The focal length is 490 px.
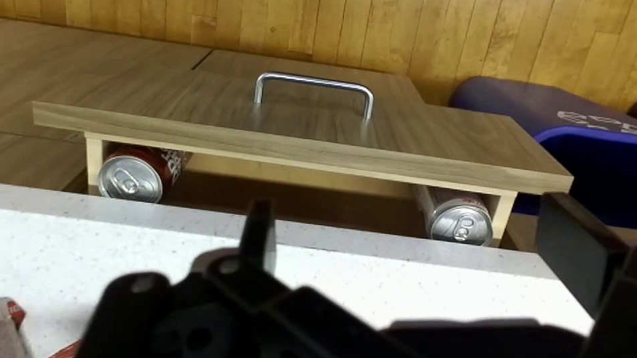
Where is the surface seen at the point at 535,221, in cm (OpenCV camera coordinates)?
(21.8, 4.3, 50.0)

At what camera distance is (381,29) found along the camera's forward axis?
1.121 metres

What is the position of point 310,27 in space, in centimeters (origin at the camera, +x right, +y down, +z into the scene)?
(-1.8, -34.7, 112.2)

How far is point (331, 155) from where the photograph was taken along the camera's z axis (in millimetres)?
391

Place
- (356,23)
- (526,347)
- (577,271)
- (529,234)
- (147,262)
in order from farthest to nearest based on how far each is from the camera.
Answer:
(356,23)
(529,234)
(147,262)
(577,271)
(526,347)

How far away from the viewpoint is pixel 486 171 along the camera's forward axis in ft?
1.310

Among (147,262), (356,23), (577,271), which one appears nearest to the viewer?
(577,271)

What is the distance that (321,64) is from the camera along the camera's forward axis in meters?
1.156

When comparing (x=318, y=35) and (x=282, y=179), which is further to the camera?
(x=318, y=35)

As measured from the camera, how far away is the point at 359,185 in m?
0.520

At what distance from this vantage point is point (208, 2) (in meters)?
1.103

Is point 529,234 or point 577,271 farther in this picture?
point 529,234

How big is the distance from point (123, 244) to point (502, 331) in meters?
0.325

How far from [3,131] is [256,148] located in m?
0.335

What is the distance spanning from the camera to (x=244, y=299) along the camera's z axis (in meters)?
0.104

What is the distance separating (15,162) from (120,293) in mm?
449

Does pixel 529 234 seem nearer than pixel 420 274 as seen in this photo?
No

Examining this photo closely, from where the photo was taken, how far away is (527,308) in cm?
40.2

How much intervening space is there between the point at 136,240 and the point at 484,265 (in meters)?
0.269

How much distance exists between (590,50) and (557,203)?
1172mm

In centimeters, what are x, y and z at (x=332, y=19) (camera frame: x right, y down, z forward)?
(3.1, -36.5, 111.3)

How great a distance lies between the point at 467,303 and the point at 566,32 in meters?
0.954

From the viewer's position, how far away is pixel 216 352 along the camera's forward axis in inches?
4.67
